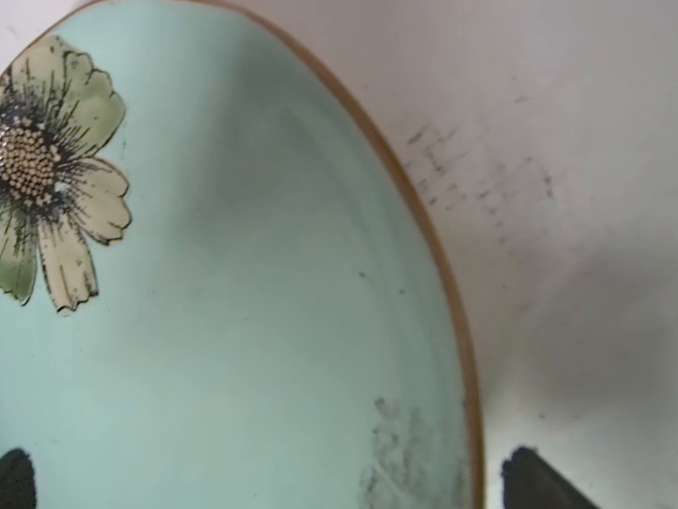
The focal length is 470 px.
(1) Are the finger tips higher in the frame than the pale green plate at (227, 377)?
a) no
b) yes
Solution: a
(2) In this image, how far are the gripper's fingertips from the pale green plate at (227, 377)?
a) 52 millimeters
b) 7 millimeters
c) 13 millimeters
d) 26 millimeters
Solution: a
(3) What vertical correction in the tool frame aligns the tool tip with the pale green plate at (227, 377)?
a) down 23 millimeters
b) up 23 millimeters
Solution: a
